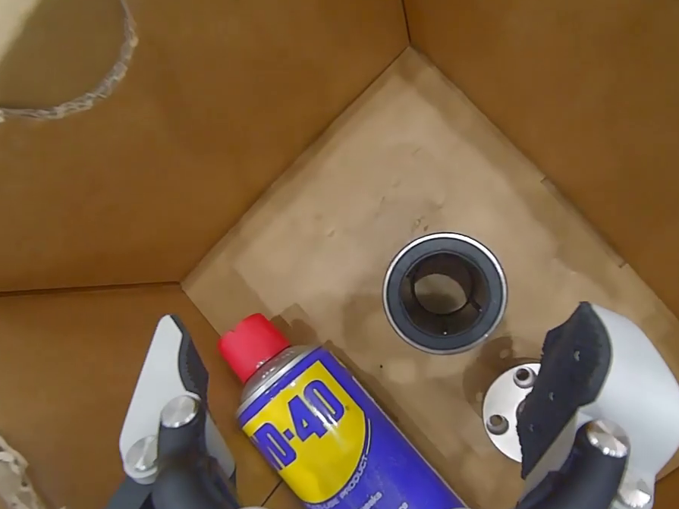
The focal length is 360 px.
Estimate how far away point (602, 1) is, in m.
0.086
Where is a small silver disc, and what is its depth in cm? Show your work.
Position in the image: (503, 406)
Edge pixels: (498, 450), (514, 366)
Apparent size = sqrt((514 - 498)^2 + (450 - 366)^2) = 86 px
Real size: about 4.7 cm
Depth = focal length * real size / apparent size = 360 * 4.7 / 86 = 19.7 cm
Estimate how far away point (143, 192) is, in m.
0.162
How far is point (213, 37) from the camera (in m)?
0.124
